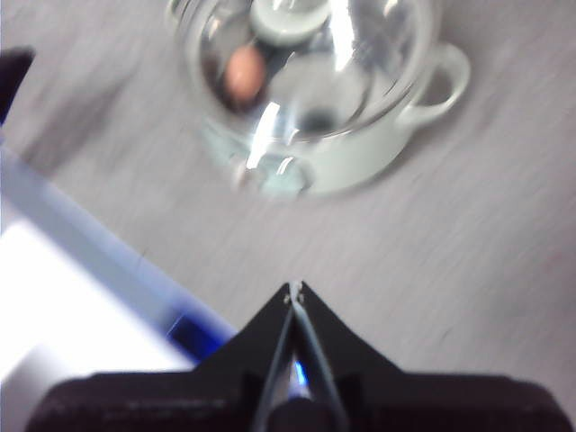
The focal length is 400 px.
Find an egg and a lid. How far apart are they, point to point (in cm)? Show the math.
Egg: pixel (245, 74), depth ≈ 46.2 cm
Lid: pixel (289, 72), depth ≈ 49.8 cm
Difference in the image plane ≈ 5.2 cm
Depth difference = 49.8 − 46.2 = 3.6 cm
Total distance = √(difference in the image plane² + depth difference²) = √(5.2² + 3.6²) = 6.3 cm
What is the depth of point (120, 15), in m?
0.605
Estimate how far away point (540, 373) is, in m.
0.385
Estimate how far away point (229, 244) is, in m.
0.473
